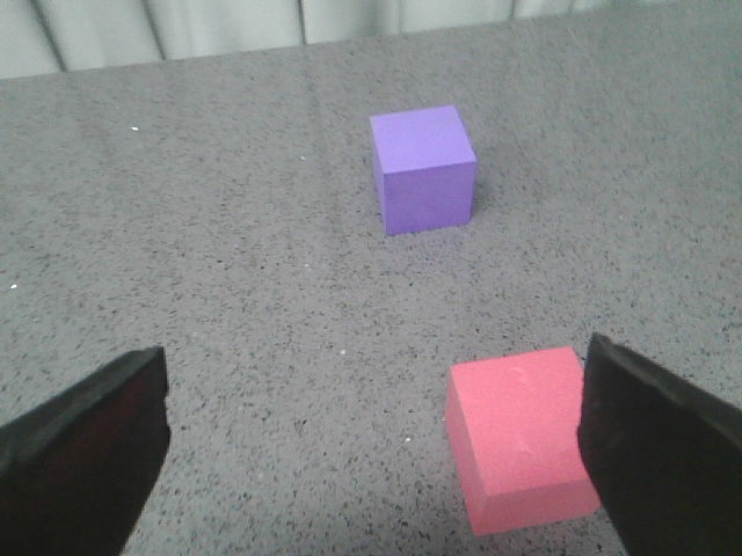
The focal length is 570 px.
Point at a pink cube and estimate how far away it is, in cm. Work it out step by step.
Location: (522, 440)
Endpoints: (508, 356), (535, 525)
Span in the image = sqrt((535 - 508)^2 + (525 - 356)^2) = 171 px
Physical span: about 8.1 cm
Distance from the camera = focal length * physical span / span in the image = 570 * 8.1 / 171 = 27.0 cm
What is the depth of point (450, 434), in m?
0.300
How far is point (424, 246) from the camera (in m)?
0.396
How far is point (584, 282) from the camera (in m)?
0.369
